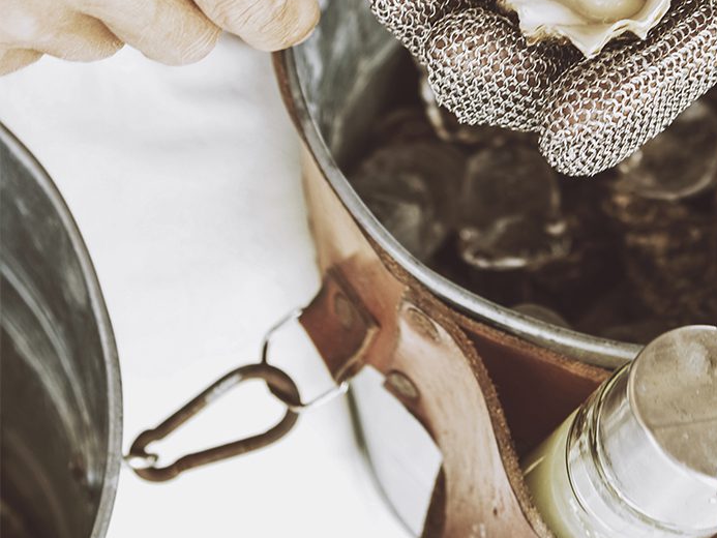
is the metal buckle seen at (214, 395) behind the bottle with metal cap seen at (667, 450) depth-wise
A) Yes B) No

A)

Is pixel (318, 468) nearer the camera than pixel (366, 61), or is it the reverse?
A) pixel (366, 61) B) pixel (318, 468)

B)

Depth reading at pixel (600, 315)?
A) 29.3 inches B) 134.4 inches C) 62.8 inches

A)

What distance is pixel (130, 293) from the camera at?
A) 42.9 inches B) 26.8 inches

B)

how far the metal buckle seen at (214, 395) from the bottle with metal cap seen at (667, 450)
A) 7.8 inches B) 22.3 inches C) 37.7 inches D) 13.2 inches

A)

